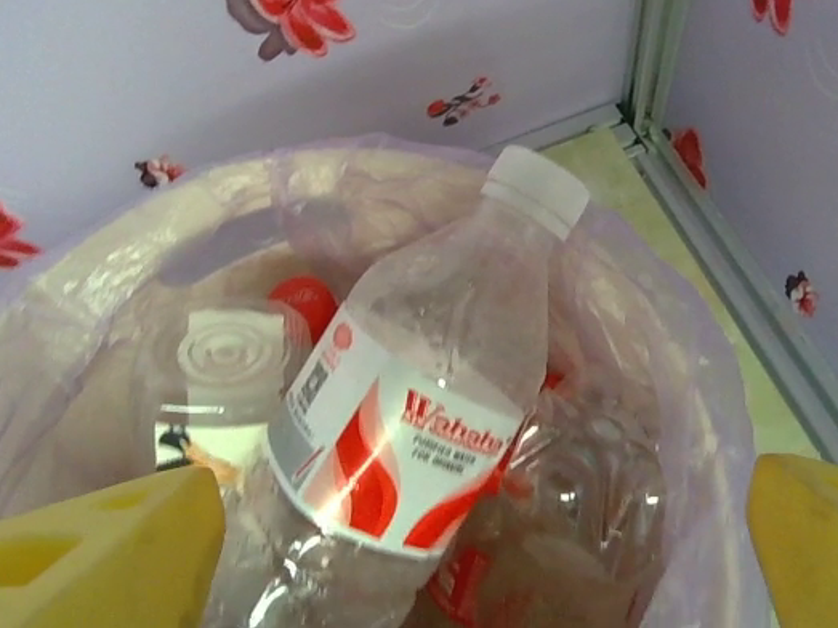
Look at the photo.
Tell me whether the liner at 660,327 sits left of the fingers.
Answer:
no
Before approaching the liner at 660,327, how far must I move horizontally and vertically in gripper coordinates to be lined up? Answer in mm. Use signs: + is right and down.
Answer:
(56, 30)
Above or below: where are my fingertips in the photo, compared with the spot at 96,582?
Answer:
above
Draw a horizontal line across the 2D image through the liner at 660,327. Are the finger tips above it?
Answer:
no
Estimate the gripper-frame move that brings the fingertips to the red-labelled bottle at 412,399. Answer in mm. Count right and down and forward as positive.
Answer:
(-18, 39, 70)
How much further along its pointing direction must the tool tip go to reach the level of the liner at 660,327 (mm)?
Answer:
94
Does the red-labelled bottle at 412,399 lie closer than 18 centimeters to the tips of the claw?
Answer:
yes
